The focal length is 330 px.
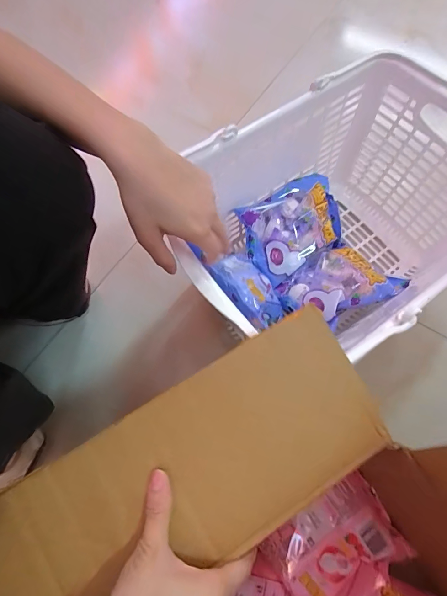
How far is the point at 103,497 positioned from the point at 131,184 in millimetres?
258

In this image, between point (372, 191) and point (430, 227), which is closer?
point (430, 227)

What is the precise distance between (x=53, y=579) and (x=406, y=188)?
0.661 m

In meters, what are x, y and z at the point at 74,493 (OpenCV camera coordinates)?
(-0.121, 0.158, 0.271)

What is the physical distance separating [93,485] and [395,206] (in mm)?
603

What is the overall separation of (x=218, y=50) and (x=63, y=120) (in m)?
0.946

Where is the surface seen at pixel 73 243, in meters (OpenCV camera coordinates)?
(-0.137, -0.050, 0.307)

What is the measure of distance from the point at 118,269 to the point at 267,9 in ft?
2.626

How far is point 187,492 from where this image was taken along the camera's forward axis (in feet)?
0.926

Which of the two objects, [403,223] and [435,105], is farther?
[403,223]

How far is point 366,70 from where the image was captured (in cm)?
47.9

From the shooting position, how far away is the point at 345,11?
0.849m

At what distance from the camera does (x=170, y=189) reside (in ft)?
0.926

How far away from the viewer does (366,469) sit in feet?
1.407

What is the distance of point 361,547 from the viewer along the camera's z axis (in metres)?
0.395

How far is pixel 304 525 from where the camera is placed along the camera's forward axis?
41.5 cm

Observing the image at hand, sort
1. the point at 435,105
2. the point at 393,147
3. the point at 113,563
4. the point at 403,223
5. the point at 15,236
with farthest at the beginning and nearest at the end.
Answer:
the point at 403,223
the point at 393,147
the point at 435,105
the point at 15,236
the point at 113,563

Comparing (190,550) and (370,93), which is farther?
(370,93)

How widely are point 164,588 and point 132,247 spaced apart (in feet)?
1.609

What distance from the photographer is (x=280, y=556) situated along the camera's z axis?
407mm

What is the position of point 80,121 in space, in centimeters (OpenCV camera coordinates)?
(-11.8, -14.5, 27.6)

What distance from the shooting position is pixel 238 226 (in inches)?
22.99

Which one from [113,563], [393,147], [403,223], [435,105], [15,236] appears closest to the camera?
[113,563]
